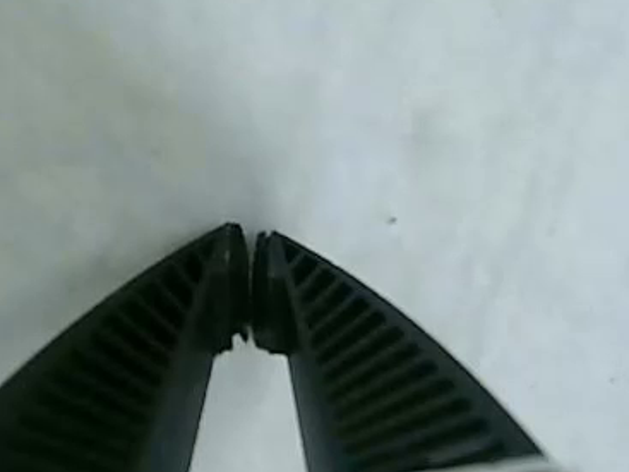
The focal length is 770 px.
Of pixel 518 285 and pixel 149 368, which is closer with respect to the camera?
pixel 149 368

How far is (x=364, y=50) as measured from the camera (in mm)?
130

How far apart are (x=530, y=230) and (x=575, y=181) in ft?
0.041

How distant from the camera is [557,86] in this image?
0.138m

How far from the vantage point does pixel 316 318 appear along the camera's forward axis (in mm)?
112

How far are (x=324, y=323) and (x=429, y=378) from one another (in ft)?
0.054

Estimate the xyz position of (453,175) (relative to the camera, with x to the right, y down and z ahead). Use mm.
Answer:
(25, -11, 140)

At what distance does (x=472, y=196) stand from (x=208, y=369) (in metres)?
0.058

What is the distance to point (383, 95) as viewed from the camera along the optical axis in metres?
0.133

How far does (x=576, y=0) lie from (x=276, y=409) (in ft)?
0.305

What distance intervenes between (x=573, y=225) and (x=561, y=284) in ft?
0.039

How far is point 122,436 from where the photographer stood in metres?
0.094

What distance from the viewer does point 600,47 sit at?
0.137 metres

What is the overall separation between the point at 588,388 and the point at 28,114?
4.68 inches

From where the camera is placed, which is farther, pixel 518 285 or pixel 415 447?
pixel 518 285

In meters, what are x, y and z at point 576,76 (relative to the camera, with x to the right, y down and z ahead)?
(0.047, -0.029, 0.138)

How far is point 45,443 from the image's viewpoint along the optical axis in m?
0.092

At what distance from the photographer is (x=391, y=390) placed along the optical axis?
0.100 meters

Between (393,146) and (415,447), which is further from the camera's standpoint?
(393,146)

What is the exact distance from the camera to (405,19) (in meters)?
0.130

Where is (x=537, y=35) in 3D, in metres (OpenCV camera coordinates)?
(0.039, -0.035, 0.135)
